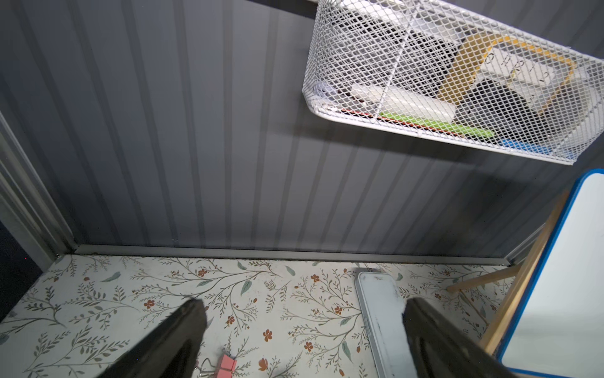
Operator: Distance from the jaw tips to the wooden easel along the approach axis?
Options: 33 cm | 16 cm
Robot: 16 cm
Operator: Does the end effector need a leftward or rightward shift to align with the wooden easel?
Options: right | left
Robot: right
